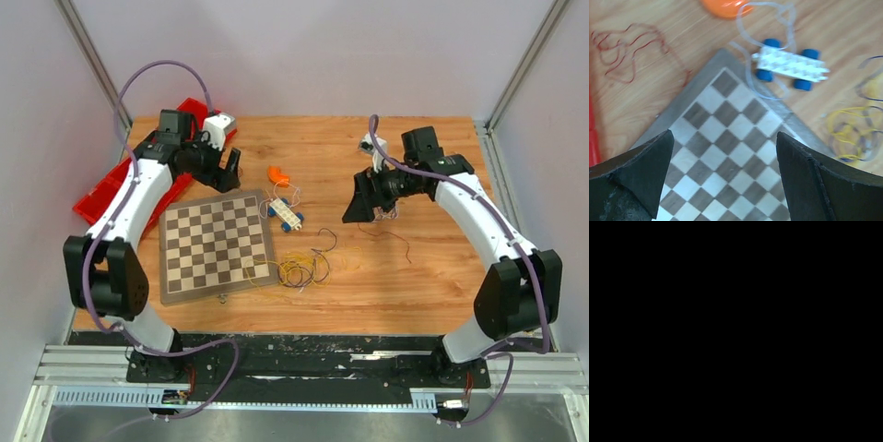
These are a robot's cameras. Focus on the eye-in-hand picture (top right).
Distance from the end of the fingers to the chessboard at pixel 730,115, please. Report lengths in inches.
5.7
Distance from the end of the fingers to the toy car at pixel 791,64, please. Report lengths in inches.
7.6
